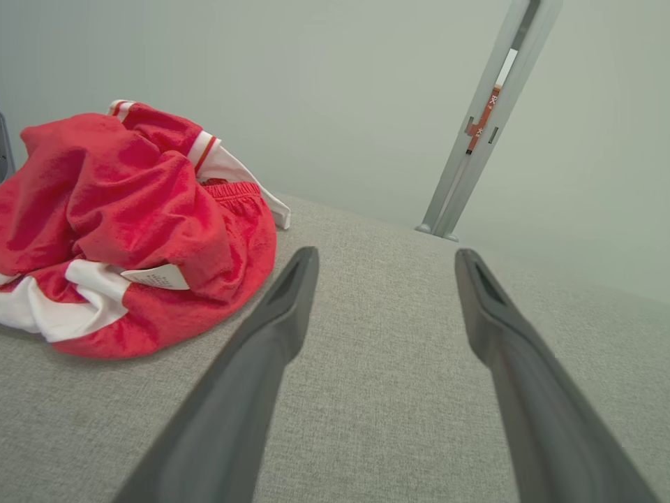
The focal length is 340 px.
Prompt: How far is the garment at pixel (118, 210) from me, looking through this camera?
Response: 22.8 centimetres.

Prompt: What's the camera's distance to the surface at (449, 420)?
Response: 24.0 centimetres.

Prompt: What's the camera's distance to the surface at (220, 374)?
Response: 6.9 centimetres.

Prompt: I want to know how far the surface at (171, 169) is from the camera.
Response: 25.9 centimetres.

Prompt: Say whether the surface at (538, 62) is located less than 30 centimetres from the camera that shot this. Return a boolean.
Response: False

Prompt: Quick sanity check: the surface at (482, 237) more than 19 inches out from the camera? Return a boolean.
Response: True

